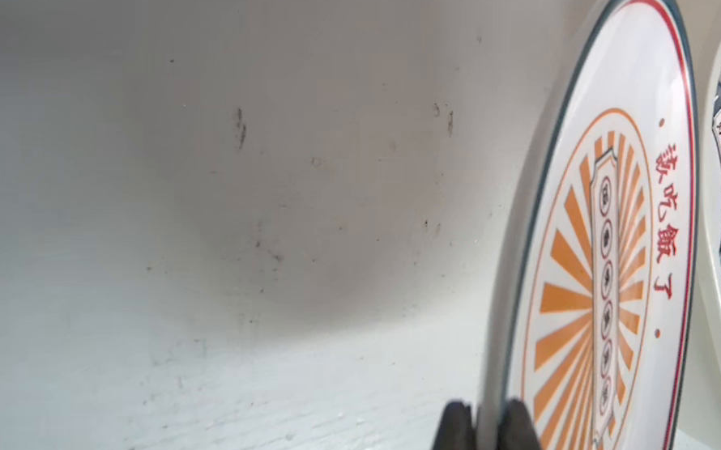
Which would the camera see as farther away: point (x=626, y=47) or point (x=445, y=183)?
Answer:
From the camera's viewpoint, the farther of point (x=626, y=47) and point (x=445, y=183) is point (x=445, y=183).
Determine the additional camera distance of point (x=325, y=205) over point (x=561, y=101).
Answer:
Measured from the camera, point (x=325, y=205) sits behind point (x=561, y=101) by 11.3 centimeters.
What depth does the camera see point (x=66, y=259) at?
Answer:
The range from the camera to point (x=66, y=259) is 16.7 centimeters.
For this image, determine the depth of point (x=449, y=168).
Answer:
Point (x=449, y=168) sits 25.0 centimeters from the camera.
Need depth of point (x=439, y=407) from the camera.
Answer:
Point (x=439, y=407) has a depth from the camera of 26.0 centimeters.
Length of the straight line joining point (x=66, y=259) and point (x=449, y=168)?
Answer:
Point (x=66, y=259) and point (x=449, y=168) sit about 14.5 centimeters from each other.
